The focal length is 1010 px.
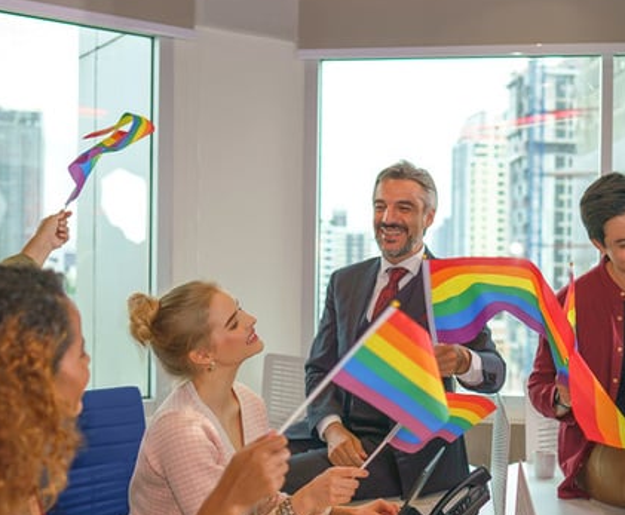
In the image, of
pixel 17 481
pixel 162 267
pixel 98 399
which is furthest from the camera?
pixel 162 267

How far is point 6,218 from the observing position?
425 cm

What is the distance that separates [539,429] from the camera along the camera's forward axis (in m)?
3.56

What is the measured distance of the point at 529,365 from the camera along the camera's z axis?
5.20 meters

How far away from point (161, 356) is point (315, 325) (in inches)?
107

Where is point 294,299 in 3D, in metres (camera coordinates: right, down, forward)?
(-0.09, 0.21, 5.14)

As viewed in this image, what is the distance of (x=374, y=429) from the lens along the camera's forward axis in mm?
3301

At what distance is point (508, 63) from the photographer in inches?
204

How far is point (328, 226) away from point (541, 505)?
8.55 ft

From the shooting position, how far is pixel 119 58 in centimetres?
468

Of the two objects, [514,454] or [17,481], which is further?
[514,454]

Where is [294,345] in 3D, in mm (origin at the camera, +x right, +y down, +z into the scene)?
(-92, 446, 5134)

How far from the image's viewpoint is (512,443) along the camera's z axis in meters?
5.03

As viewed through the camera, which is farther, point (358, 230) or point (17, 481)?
point (358, 230)

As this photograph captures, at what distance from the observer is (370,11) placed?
16.6ft

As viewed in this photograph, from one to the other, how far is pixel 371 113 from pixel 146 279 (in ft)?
4.85

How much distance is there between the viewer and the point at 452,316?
8.16 feet

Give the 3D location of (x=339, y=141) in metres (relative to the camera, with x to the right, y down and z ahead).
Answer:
(0.14, -0.60, 5.28)

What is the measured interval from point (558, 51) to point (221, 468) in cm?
344

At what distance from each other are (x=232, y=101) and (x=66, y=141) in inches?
34.1

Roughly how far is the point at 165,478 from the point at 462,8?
3.44m

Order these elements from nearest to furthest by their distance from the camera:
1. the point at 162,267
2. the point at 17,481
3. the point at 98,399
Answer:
1. the point at 17,481
2. the point at 98,399
3. the point at 162,267

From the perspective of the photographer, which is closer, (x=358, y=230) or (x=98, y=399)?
(x=98, y=399)
